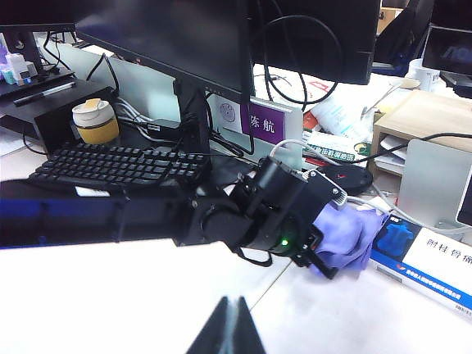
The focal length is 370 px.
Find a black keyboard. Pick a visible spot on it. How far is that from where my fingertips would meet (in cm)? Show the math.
Where the fingertips would meet: at (232, 301), depth ≈ 9.6 cm
Black keyboard: at (83, 165), depth ≈ 77.6 cm
Ahead = object depth − fingertip depth = 77.6 − 9.6 = 68.0 cm
Right of the fingertips ≈ -37.2 cm
Down from the fingertips ≈ -1.8 cm
Distance = √(ahead² + right² + down²) = √(68.0² + (-37.2)² + (-1.8)²) = 77.5 cm
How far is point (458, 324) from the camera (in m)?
0.494
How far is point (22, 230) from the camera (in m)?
0.318
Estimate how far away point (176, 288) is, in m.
0.559
